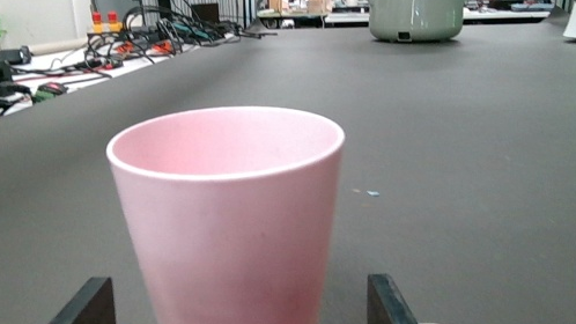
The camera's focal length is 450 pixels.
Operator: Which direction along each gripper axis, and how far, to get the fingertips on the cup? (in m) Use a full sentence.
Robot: The fingertips will meet the cup after a gripper-frame move of 0.001 meters to the left, 0.037 meters up and 0.040 meters back.
